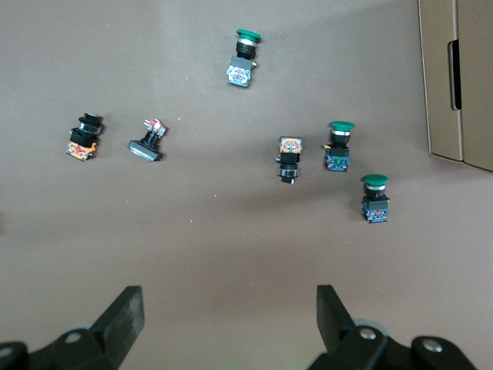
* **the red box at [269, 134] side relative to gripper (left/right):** Can't see any red box
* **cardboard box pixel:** [458, 77]
